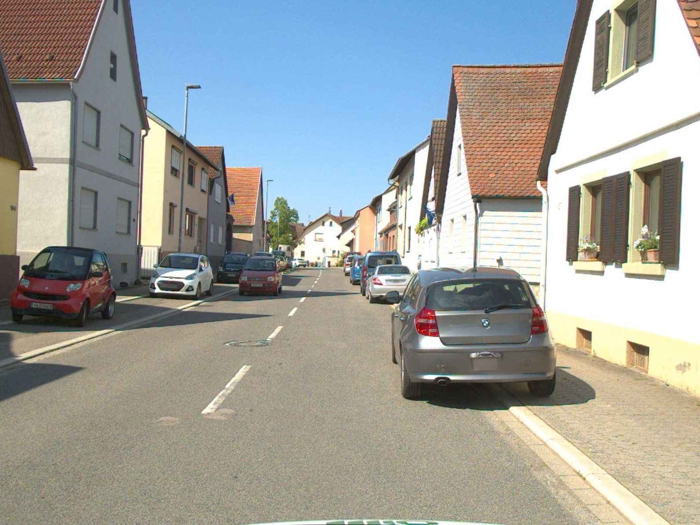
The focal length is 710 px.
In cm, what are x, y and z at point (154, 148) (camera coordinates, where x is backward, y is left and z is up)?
(-3511, 974, 544)

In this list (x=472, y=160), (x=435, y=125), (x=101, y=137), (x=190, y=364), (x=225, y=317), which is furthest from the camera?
(x=435, y=125)

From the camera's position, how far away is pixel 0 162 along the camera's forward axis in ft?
58.8

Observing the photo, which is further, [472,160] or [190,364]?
[472,160]

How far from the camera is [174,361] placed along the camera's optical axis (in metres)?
10.5

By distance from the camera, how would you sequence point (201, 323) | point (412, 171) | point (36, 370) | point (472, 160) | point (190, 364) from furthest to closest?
point (412, 171), point (472, 160), point (201, 323), point (190, 364), point (36, 370)

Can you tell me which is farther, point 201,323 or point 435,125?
point 435,125

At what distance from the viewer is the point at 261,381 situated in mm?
9130

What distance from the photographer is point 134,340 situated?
42.4ft

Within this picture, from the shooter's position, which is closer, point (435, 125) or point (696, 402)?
point (696, 402)

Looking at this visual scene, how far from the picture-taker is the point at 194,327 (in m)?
15.8

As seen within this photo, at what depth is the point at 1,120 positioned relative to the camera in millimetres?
17810

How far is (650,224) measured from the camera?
1023 cm

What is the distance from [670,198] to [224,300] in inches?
712

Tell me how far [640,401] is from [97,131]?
72.1 ft

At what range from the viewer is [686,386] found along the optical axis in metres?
8.58

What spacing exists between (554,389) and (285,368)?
386cm

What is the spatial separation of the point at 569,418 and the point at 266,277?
73.4 feet

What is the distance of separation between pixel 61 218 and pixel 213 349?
13.0 metres

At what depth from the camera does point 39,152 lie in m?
22.7

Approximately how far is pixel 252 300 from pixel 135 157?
360 inches

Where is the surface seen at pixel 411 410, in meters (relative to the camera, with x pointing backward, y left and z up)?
(-7.43, -0.65, -1.48)

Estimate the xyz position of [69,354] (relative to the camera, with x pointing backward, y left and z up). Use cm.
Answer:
(-1116, 444, -139)
